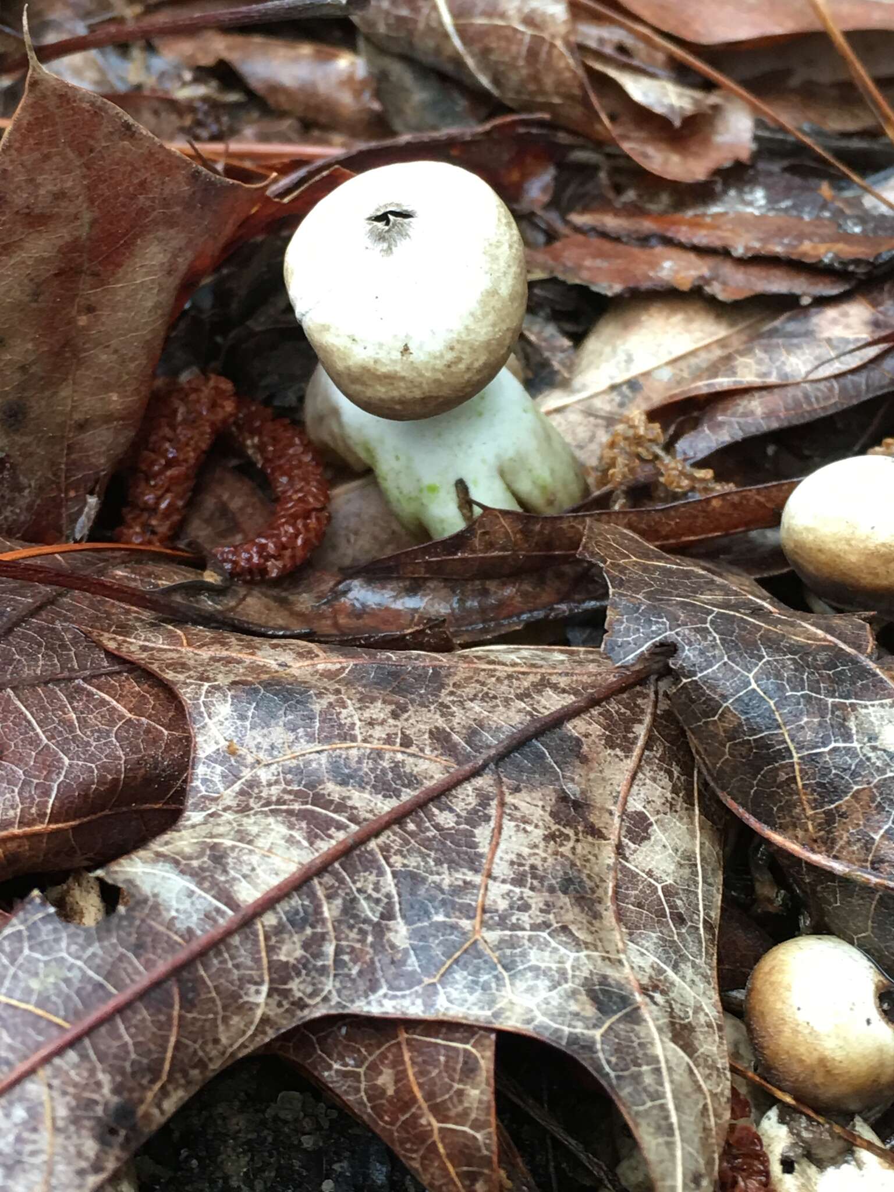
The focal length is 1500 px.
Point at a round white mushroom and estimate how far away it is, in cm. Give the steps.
Location: (426, 347)
Edges: (368, 171), (465, 522)
Span in the image = sqrt((465 - 368)**2 + (522 - 171)**2) = 364 px
True span ~ 2.7 cm
Distance from the camera = focal length * true span / span in the image = 1500 * 2.7 / 364 = 11.1 cm
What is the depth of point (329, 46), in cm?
15.4
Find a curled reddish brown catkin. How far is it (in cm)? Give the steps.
Location: (183, 461)
Edges: (144, 424), (320, 535)
Span in the image = sqrt((320 - 144)**2 + (535 - 424)**2) = 208 px
True span ~ 1.8 cm
Distance from the camera = focal length * true span / span in the image = 1500 * 1.8 / 208 = 13.0 cm
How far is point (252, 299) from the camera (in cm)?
13.5
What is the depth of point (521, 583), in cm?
11.8
